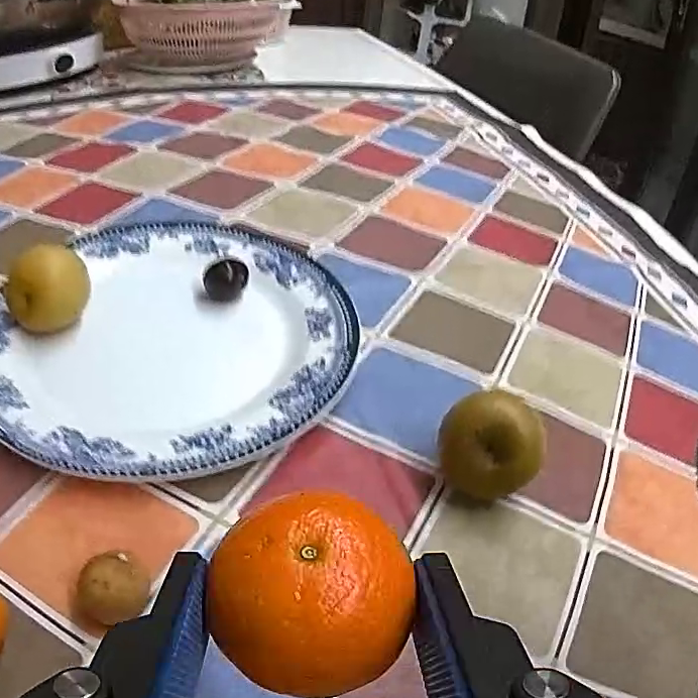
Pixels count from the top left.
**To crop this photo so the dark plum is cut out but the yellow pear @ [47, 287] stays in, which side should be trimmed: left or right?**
right

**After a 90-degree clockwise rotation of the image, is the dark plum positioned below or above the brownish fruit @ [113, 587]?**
below

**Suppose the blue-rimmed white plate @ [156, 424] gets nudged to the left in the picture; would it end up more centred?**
no

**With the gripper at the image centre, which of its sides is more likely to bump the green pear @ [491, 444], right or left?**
right

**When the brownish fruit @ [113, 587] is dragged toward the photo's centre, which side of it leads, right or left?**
right

